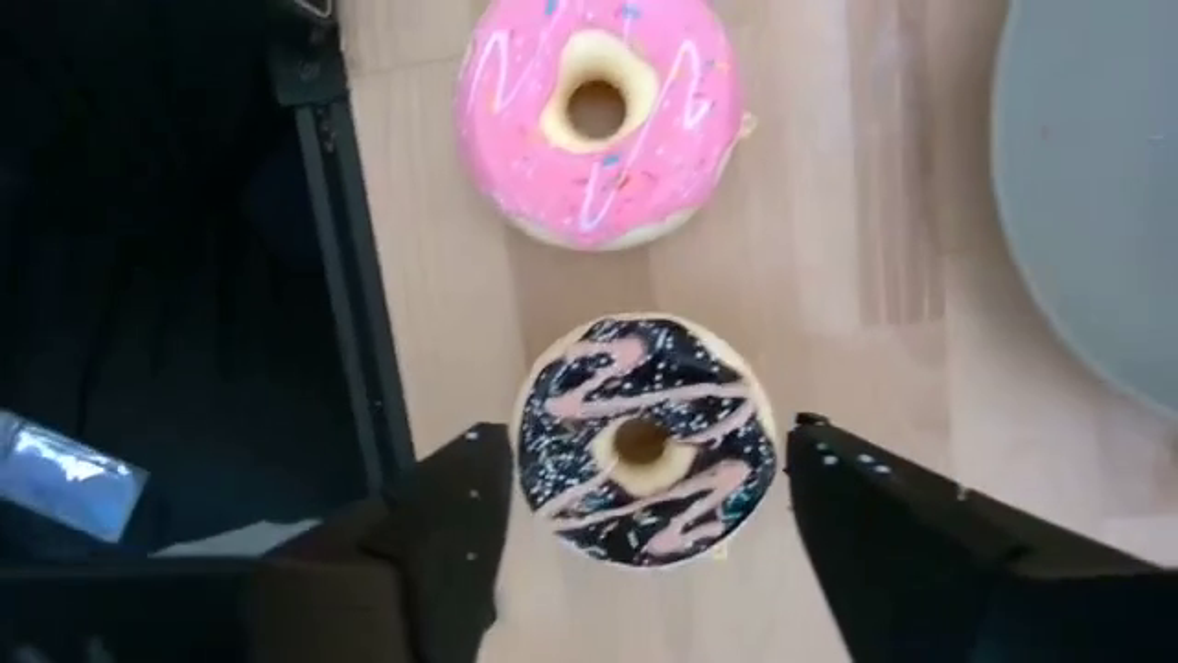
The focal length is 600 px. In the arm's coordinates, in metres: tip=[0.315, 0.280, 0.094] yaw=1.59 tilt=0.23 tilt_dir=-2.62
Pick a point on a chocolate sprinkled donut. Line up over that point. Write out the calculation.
Chocolate sprinkled donut: at (643, 409)
Where the gripper would land: (652, 365)
Gap right in the picture ≈ -0.003 m
Gap up in the picture ≈ -0.014 m
Picture right, in the arm's axes = (cos(yaw), sin(yaw)) = (cos(1.59), sin(1.59)) = (-0.019, 1.000)
Picture up, in the arm's axes = (-sin(yaw), cos(yaw)) = (-1.000, -0.019)
Move = gap right × picture right + gap up × picture up = -0.003 × (-0.019, 1.000) + (-0.014) × (-1.000, -0.019) = (0.014, -0.003) m
Goal = tip + move = (0.315, 0.280) + (0.014, -0.003) = (0.329, 0.277) m
Length of the move = √(0.014² + (-0.003)²) = 0.014 m
Already lined up (within 0.02 m)? 0.014 < 0.02, so yes
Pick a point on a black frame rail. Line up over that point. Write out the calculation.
Black frame rail: at (350, 277)
Where the gripper would land: (652, 365)
Gap right in the picture ≈ -0.105 m
Gap up in the picture ≈ 0.022 m
Picture right, in the arm's axes = (cos(yaw), sin(yaw)) = (cos(1.59), sin(1.59)) = (-0.019, 1.000)
Picture up, in the arm's axes = (-sin(yaw), cos(yaw)) = (-1.000, -0.019)
Move = gap right × picture right + gap up × picture up = -0.105 × (-0.019, 1.000) + 0.022 × (-1.000, -0.019) = (-0.020, -0.105) m
Goal = tip + move = (0.315, 0.280) + (-0.020, -0.105) = (0.295, 0.175) m
Length of the move = √((-0.020)² + (-0.105)²) = 0.107 m
Already lined up (within 0.02 m)? 0.107 ≥ 0.02, so no
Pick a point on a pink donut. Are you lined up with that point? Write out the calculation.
Pink donut: at (599, 111)
Where the gripper would land: (652, 365)
Gap right in the picture ≈ -0.018 m
Gap up in the picture ≈ 0.072 m
Picture right, in the arm's axes = (cos(yaw), sin(yaw)) = (cos(1.59), sin(1.59)) = (-0.019, 1.000)
Picture up, in the arm's axes = (-sin(yaw), cos(yaw)) = (-1.000, -0.019)
Move = gap right × picture right + gap up × picture up = -0.018 × (-0.019, 1.000) + 0.072 × (-1.000, -0.019) = (-0.072, -0.019) m
Goal = tip + move = (0.315, 0.280) + (-0.072, -0.019) = (0.243, 0.261) m
Length of the move = √((-0.072)² + (-0.019)²) = 0.074 m
Lined up (within 0.02 m)? 0.074 ≥ 0.02, so no
